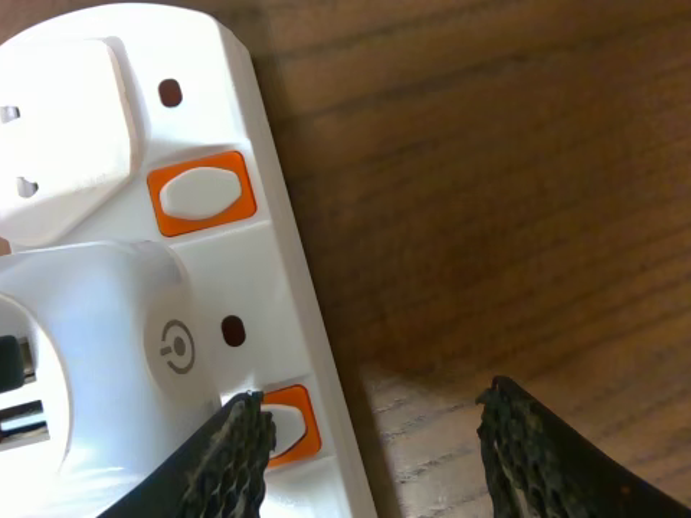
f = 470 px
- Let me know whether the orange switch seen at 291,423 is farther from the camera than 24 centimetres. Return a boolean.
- False
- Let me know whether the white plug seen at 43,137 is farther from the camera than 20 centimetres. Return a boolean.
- False
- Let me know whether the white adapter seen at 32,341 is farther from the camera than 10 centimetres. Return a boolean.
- False
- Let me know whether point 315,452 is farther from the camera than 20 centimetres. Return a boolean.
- False
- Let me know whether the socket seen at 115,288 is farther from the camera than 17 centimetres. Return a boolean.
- False
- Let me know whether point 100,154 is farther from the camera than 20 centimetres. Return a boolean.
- False
